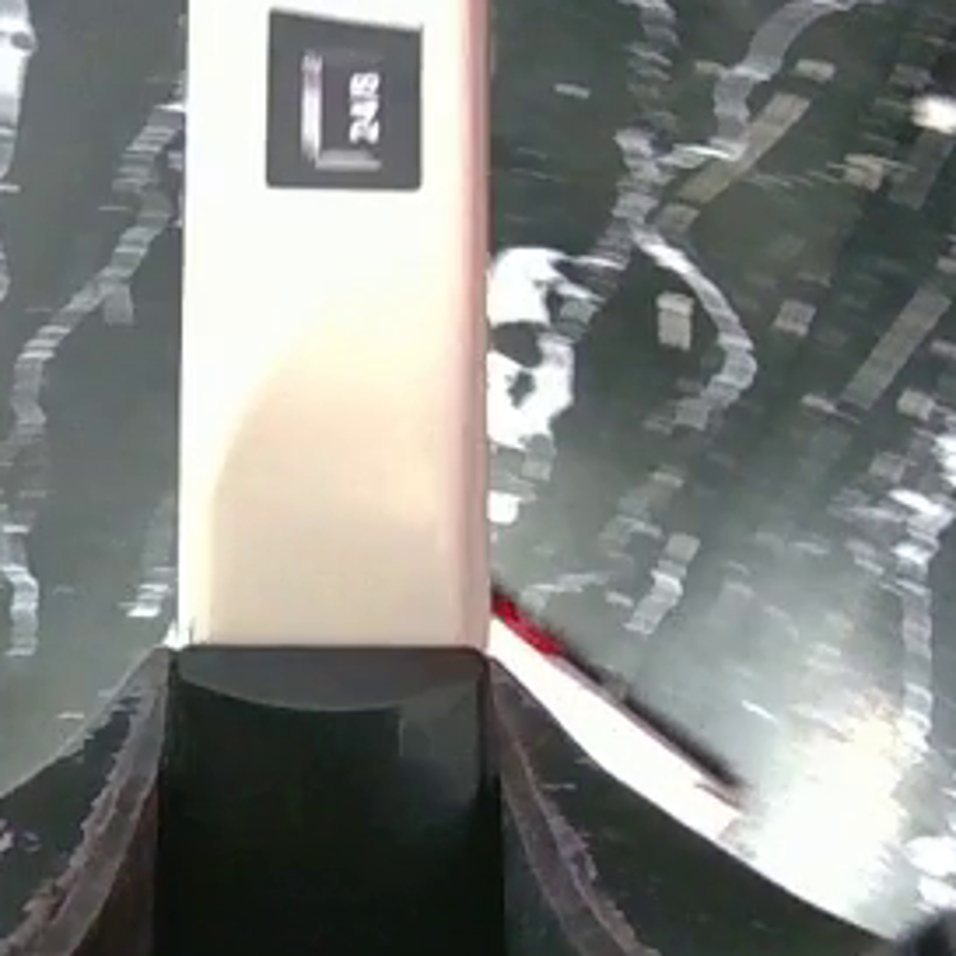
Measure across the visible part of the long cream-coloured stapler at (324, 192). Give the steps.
Actual size: about 3.0 cm
Endpoints: (185, 191), (483, 195)
Apparent size = sqrt((483 - 185)^2 + (195 - 191)^2) = 298 px
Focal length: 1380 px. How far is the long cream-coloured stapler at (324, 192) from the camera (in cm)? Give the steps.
Depth = focal length * actual size / apparent size = 1380 * 3.0 / 298 = 13.9 cm
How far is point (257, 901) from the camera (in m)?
0.122
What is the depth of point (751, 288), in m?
0.288
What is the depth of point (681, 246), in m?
0.293
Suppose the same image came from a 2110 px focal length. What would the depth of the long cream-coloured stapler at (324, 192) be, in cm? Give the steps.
Depth = focal length * actual size / apparent size = 2110 * 3.0 / 298 = 21.2 cm
